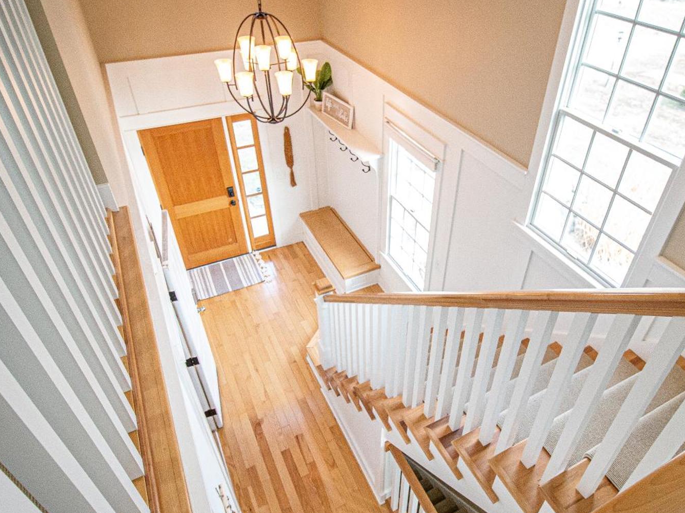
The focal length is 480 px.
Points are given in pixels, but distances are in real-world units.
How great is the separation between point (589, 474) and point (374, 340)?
1563 mm

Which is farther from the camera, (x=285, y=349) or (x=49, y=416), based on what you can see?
(x=285, y=349)

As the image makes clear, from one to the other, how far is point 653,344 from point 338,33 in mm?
4100

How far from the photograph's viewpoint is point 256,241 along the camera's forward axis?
6692 millimetres

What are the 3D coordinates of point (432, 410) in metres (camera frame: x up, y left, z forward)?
(-0.74, -0.44, 2.27)

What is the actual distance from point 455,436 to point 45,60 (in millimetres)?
2201

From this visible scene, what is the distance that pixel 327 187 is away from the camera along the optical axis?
6556 millimetres

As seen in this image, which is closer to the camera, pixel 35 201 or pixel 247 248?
pixel 35 201

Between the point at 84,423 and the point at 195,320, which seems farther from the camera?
the point at 195,320

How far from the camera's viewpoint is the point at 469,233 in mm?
3739

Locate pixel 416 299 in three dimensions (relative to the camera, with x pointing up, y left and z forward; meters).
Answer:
(-0.18, -0.32, 2.05)

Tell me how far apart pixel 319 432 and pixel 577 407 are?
3444 millimetres

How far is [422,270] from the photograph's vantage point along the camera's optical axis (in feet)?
15.8

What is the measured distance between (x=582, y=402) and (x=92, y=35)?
5.02 meters

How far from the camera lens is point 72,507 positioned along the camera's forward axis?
71 centimetres

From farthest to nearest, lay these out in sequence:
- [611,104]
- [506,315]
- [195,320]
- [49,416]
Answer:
[195,320]
[611,104]
[506,315]
[49,416]

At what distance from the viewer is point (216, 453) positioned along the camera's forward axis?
11.4ft

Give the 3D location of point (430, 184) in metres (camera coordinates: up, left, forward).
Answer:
(0.64, -0.79, 4.24)

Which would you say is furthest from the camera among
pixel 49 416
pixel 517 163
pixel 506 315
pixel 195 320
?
pixel 195 320

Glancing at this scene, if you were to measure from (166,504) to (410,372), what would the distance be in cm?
152

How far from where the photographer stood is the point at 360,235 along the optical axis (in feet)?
19.7

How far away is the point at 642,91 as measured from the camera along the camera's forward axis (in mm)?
2284

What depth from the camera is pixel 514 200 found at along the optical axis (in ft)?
10.3
